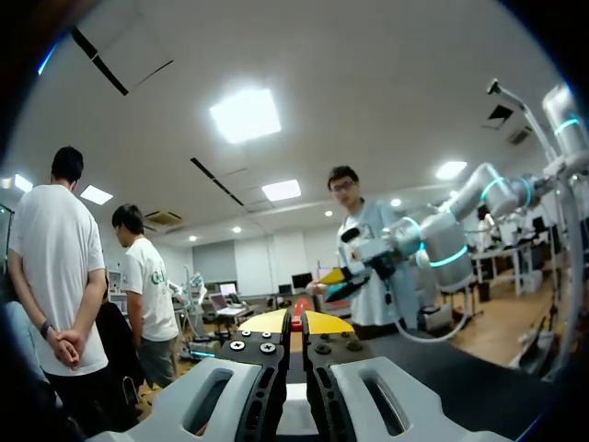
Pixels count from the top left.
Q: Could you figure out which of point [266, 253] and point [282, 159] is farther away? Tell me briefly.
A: Comparing point [282, 159] and point [266, 253], the more distant object is point [266, 253].
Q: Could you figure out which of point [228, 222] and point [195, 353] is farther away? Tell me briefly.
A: Comparing point [195, 353] and point [228, 222], the more distant object is point [228, 222].
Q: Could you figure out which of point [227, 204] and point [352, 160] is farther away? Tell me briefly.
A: Comparing point [352, 160] and point [227, 204], the more distant object is point [227, 204].
